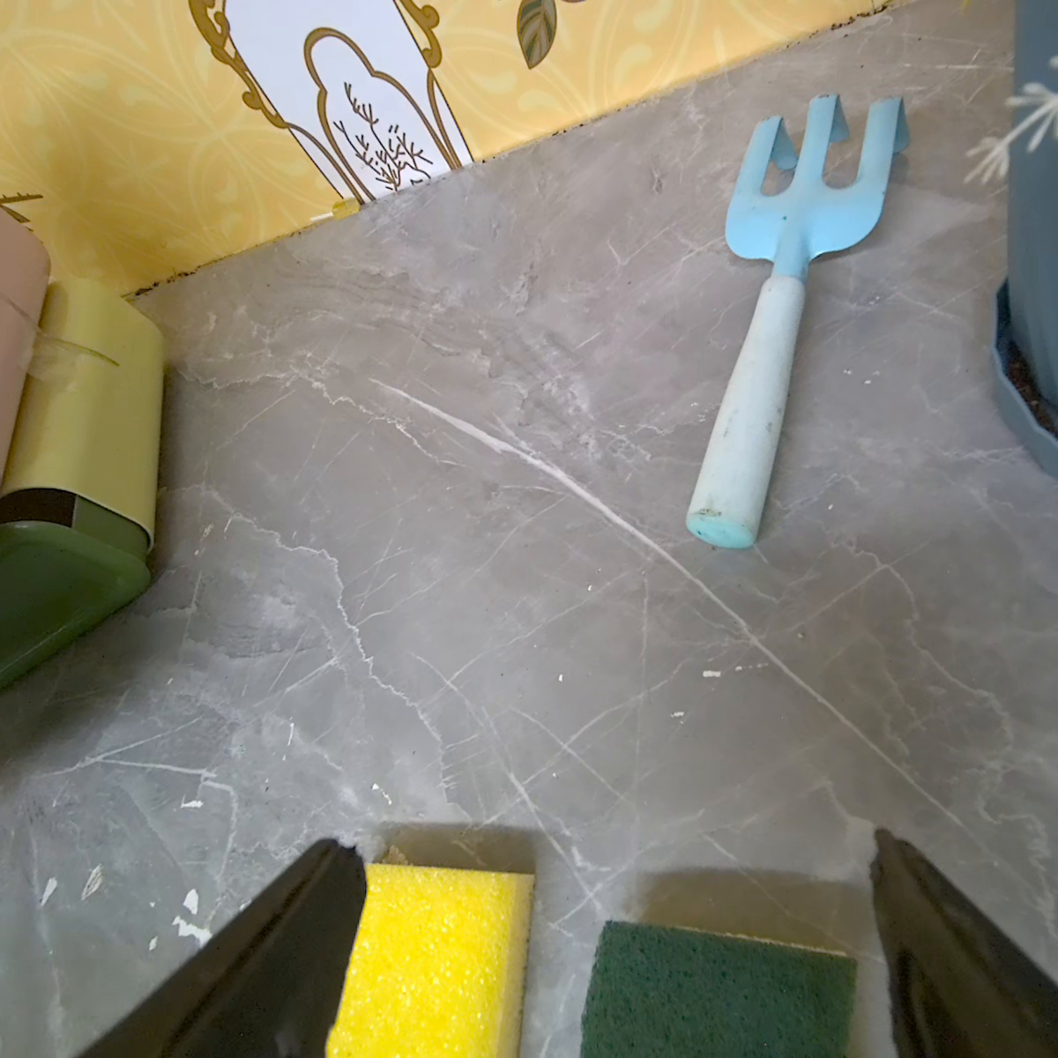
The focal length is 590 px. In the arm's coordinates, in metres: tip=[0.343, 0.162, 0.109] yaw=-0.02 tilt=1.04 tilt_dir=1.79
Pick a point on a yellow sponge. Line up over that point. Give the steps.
Yellow sponge: pixel (435, 979)
Where the gripper would land: (730, 888)
Gap right in the picture: about -0.090 m
Gap up in the picture: about -0.023 m
Picture right, in the arm's axes = (cos(yaw), sin(yaw)) = (cos(-0.02), sin(-0.02)) = (1.000, -0.020)
Picture up, in the arm's axes = (-sin(yaw), cos(yaw)) = (0.020, 1.000)
Move = gap right * picture right + gap up * picture up = -0.090 * (1.000, -0.020) + (-0.023) * (0.020, 1.000) = (-0.090, -0.021) m
Target = tip + move = (0.343, 0.162) + (-0.090, -0.021) = (0.253, 0.141) m
Length of the move = sqrt((-0.090)^2 + (-0.021)^2) = 0.092 m
Lined up before the move (within 0.02 m)? 0.092 >= 0.02, so no
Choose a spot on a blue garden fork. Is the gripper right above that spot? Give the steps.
Blue garden fork: pixel (805, 222)
Where the gripper would land: (730, 888)
Gap right in the picture: about 0.061 m
Gap up in the picture: about 0.222 m
Picture right, in the arm's axes = (cos(yaw), sin(yaw)) = (cos(-0.02), sin(-0.02)) = (1.000, -0.020)
Picture up, in the arm's axes = (-sin(yaw), cos(yaw)) = (0.020, 1.000)
Move = gap right * picture right + gap up * picture up = 0.061 * (1.000, -0.020) + 0.222 * (0.020, 1.000) = (0.065, 0.221) m
Target = tip + move = (0.343, 0.162) + (0.065, 0.221) = (0.408, 0.383) m
Length of the move = sqrt(0.065^2 + 0.221^2) = 0.230 m
Lined up (within 0.02 m)? 0.230 >= 0.02, so no
